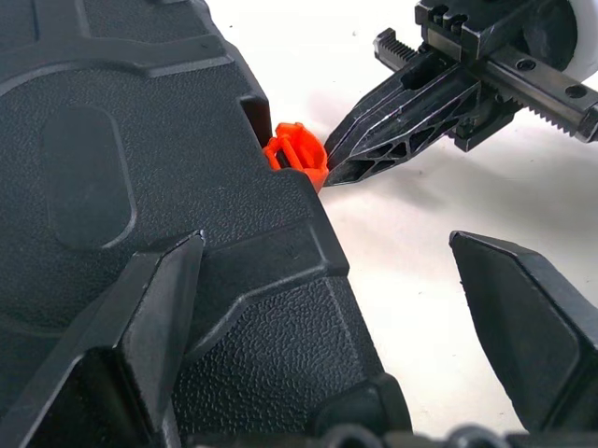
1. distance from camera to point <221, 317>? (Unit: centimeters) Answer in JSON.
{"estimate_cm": 9.1}
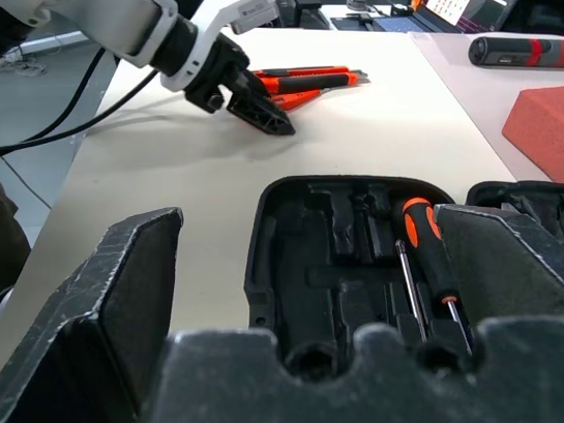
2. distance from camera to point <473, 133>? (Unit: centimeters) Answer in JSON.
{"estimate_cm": 41.4}
